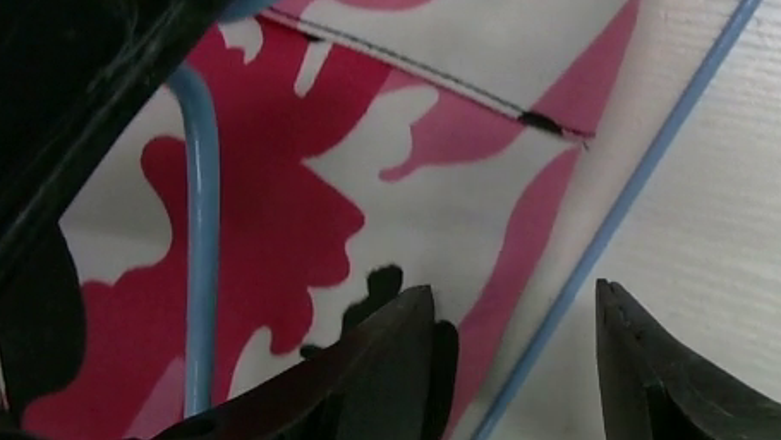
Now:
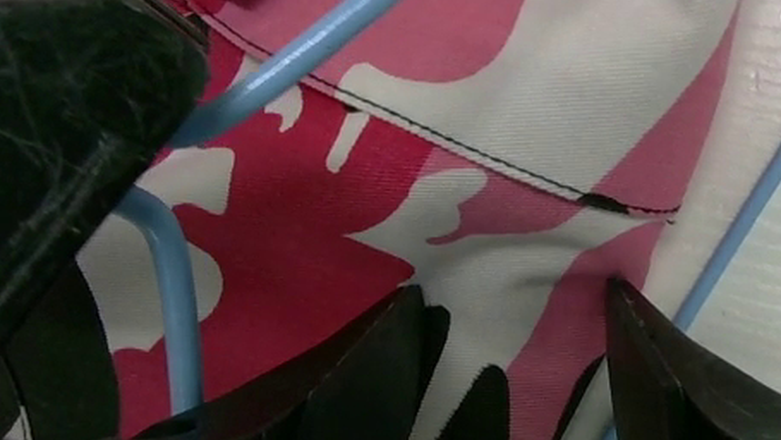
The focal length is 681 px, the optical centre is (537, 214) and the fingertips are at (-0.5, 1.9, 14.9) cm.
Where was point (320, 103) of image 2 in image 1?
[281, 35]
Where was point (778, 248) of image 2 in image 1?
[688, 160]
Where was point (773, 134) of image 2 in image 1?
[679, 64]
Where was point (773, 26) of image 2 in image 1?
out of view
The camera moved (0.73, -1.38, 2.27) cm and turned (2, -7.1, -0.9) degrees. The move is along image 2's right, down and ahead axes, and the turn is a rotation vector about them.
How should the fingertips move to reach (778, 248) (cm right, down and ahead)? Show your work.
Match in image 1: (688, 160)
Lens distortion: small
With the camera's turn undone = (688, 160) rotated by (-2, 7.1, 0.9) degrees = (780, 186)
Disparity in y = 186 - 248 = -62 px
Pixels from centre = 186 - 214 = -28 px
Depth = (focal length · move down - pixels from centre · move ahead) / disparity = (681 · (-1.38) - (-28) · 2.27) / (-62) = (-939.78 - (-63.56)) / (-62) = -876.22 / (-62) = 14.1 cm
Right of the camera = (x - centre x) · depth / focal length = (778 - 537) · 14.1 / 681 = 5.0 cm
Down from the camera = (y - centre y) · depth / focal length = (248 - 214) · 14.1 / 681 = 0.7 cm
From the fingertips = (right, down, depth) - fingertips = (5.0, 0.7, 14.1) - (-0.5, 1.9, 14.9) = (5.5, -1.2, -0.8) cm
If I closed now, would that point be between the fingertips? no
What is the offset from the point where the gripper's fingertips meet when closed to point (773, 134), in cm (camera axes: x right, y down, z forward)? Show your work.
Match in image 1: (679, 64)
Lens distortion: small
With the camera's turn undone = (679, 64) rotated by (-2, 7.1, 0.9) degrees = (771, 87)
Disparity in y = 87 - 134 = -47 px
Pixels from centre = 87 - 214 = -127 px
Depth = (focal length · move down - pixels from centre · move ahead) / disparity = (681 · (-1.38) - (-127) · 2.27) / (-47) = (-939.78 - (-288.29)) / (-47) = -651.49 / (-47) = 13.9 cm
Right of the camera = (x - centre x) · depth / focal length = (773 - 537) · 13.9 / 681 = 4.8 cm
Down from the camera = (y - centre y) · depth / focal length = (134 - 214) · 13.9 / 681 = -1.6 cm
From the fingertips = (right, down, depth) - fingertips = (4.8, -1.6, 13.9) - (-0.5, 1.9, 14.9) = (5.3, -3.5, -1.0) cm
If I closed now, would that point be between the fingertips? no
